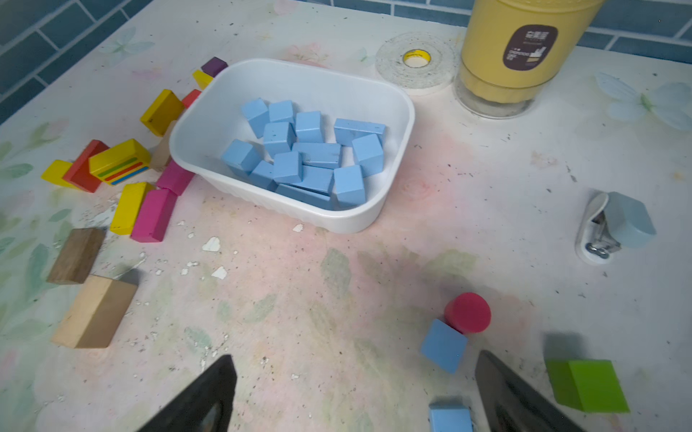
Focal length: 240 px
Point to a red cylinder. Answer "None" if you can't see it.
x=468, y=313

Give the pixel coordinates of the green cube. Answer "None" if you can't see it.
x=588, y=385

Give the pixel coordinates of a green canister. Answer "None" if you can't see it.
None

